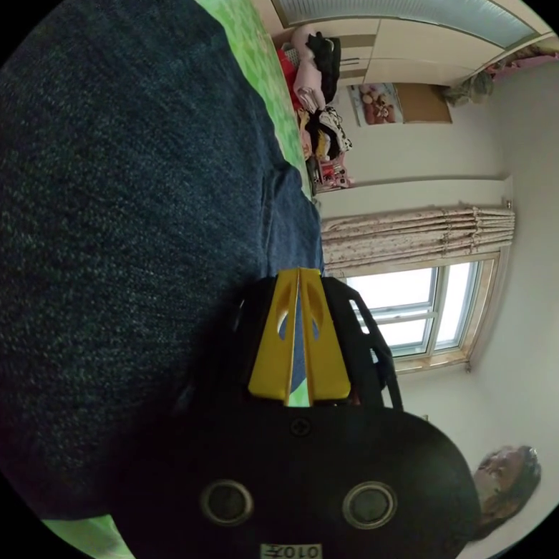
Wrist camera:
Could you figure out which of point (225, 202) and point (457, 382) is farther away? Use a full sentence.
Of point (225, 202) and point (457, 382), the one sitting further away is point (457, 382).
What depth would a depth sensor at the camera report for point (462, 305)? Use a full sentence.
The depth at point (462, 305) is 220 cm.
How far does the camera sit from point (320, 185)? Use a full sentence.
From the viewpoint of this photo, point (320, 185) is 179 cm away.
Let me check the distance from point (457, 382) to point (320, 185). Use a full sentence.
The straight-line distance between point (457, 382) and point (320, 185) is 321 cm.
